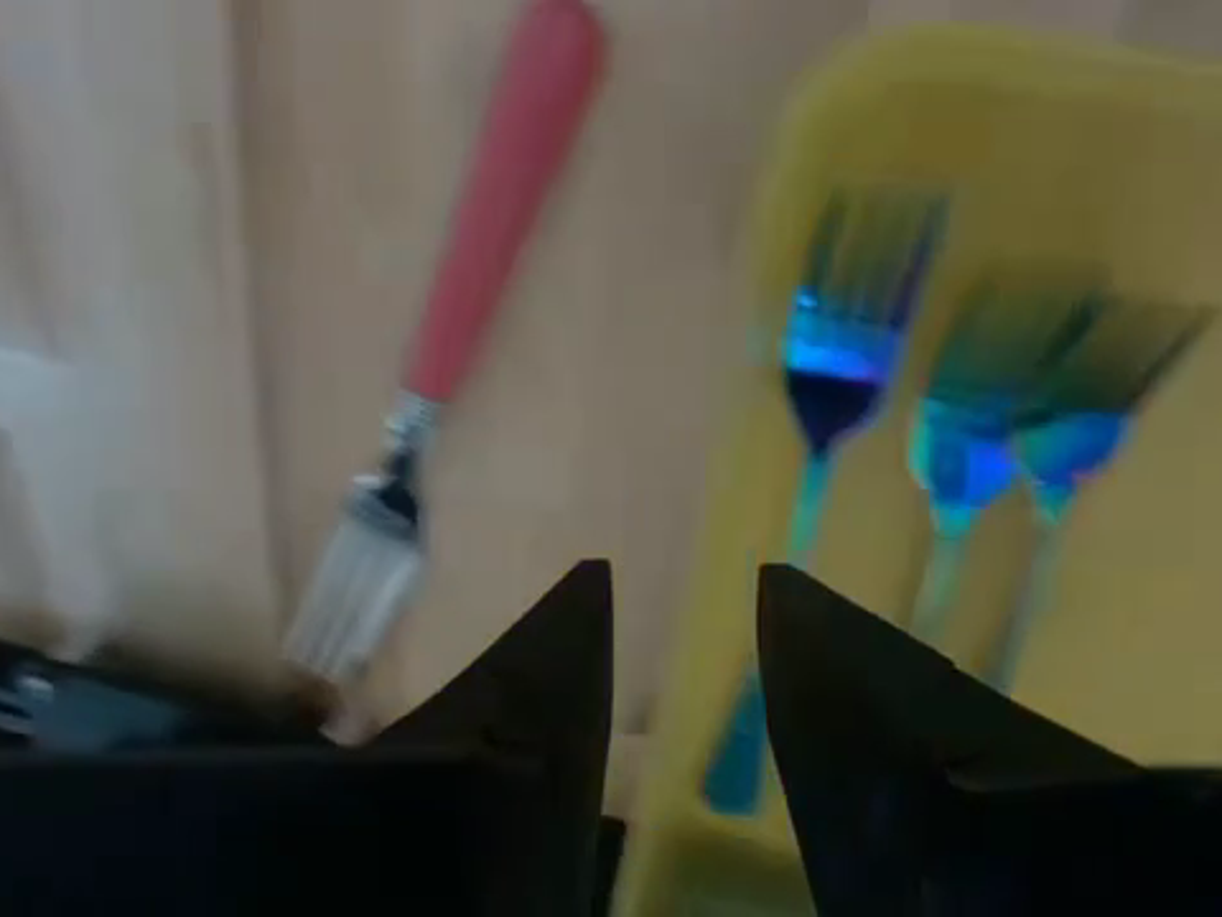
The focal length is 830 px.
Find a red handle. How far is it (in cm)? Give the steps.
Pixel: (553, 59)
Opposite edges: (467, 187), (539, 213)
Size in the image = sqrt((539 - 467)^2 + (213 - 187)^2) = 77 px
True size: about 1.7 cm
Distance = focal length * true size / size in the image = 830 * 1.7 / 77 = 18.3 cm
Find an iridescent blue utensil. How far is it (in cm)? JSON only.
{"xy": [874, 240], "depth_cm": 18.1}
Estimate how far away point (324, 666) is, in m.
0.276
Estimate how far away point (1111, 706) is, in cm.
22.9
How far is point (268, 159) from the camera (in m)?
0.201
